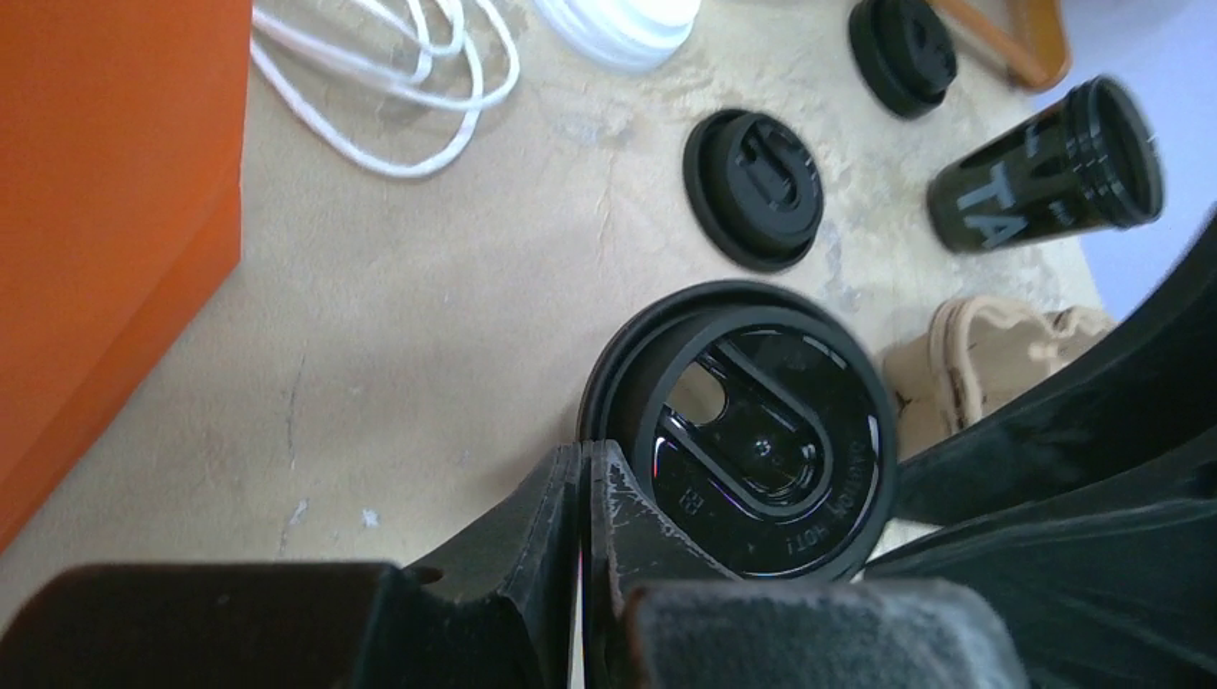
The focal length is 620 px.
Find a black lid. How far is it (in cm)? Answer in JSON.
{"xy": [754, 187], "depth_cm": 30.3}
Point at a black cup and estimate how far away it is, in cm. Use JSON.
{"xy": [1062, 178], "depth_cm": 34.3}
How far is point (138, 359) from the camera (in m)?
0.16
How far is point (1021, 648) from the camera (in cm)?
14.6
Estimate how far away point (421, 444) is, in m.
0.21
